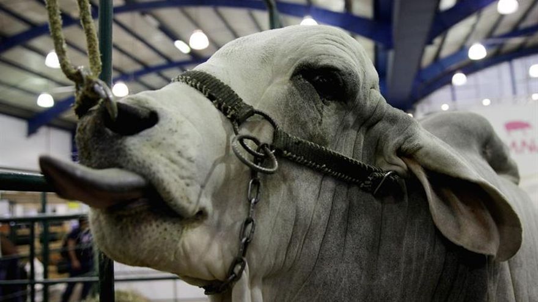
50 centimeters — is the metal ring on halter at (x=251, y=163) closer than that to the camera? No.
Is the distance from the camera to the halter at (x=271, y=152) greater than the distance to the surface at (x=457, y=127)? No.
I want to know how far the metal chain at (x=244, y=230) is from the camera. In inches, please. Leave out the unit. 40.9
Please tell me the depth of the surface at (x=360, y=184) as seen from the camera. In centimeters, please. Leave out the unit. 118.7
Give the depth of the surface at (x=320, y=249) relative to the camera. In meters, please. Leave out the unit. 1.151
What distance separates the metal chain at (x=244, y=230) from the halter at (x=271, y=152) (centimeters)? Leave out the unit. 12.7
